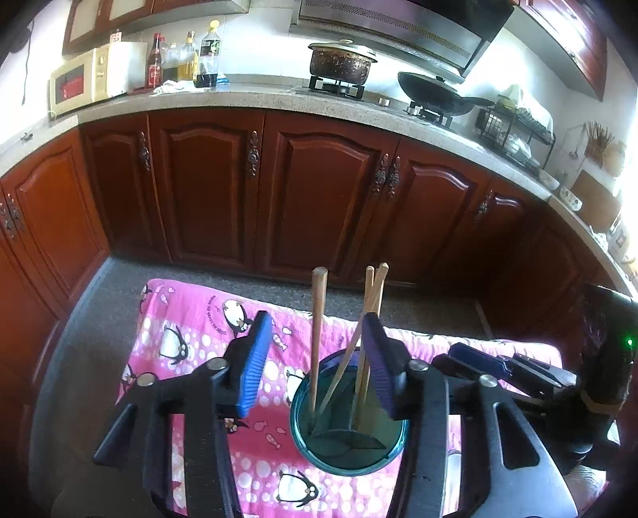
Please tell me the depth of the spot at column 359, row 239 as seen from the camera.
0.91 metres.

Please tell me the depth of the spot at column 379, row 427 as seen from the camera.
0.20 metres.

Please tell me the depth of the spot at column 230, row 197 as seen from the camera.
0.79 metres.

